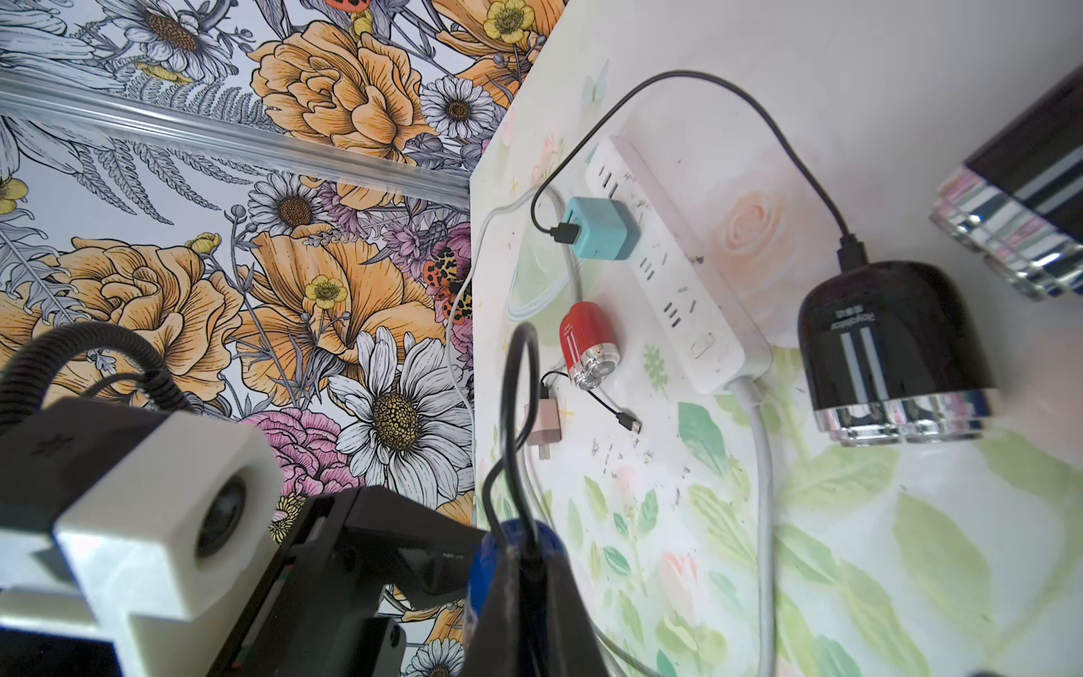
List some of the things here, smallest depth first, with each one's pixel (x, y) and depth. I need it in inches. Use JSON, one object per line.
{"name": "black charging cable", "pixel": [851, 253], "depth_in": 6.8}
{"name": "white power strip", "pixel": [715, 342], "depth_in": 8.8}
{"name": "teal charger", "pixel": [608, 231], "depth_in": 10.6}

